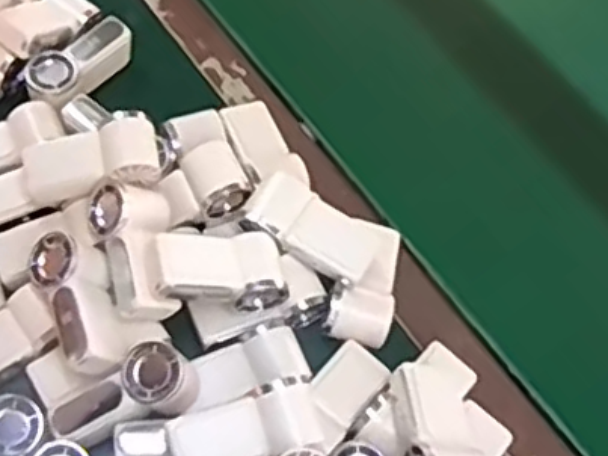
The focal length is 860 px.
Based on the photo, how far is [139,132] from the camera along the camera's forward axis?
0.574 m

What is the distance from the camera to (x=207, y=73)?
2.314 feet

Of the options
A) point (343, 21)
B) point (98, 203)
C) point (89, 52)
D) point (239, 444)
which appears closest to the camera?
point (239, 444)

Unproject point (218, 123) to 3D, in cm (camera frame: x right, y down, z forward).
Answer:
(-6.4, -7.8, 64.0)

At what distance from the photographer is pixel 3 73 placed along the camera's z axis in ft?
2.068

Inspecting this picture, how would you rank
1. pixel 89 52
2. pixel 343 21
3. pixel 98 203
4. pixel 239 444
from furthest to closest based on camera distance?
1. pixel 343 21
2. pixel 89 52
3. pixel 98 203
4. pixel 239 444

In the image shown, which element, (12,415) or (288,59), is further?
(288,59)

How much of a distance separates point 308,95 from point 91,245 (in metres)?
0.729

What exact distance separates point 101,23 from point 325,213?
0.236 m

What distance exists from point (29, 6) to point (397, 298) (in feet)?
1.162

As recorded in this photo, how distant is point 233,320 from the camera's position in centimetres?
57.5

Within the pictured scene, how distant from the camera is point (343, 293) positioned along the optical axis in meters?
0.589

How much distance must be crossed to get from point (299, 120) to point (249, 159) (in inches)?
3.60

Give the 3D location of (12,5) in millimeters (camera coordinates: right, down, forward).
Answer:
(-223, -171, 640)

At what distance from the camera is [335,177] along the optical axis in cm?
68.7

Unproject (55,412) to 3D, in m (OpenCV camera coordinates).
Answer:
(-0.157, 0.117, 0.527)

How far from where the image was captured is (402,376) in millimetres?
555

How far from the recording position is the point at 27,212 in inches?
23.22

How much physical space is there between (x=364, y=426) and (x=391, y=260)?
0.121 meters

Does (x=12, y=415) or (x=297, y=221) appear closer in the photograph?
(x=12, y=415)

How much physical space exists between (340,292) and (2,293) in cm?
22.8

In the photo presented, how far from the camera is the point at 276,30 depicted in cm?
122.1

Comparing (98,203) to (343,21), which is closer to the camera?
(98,203)
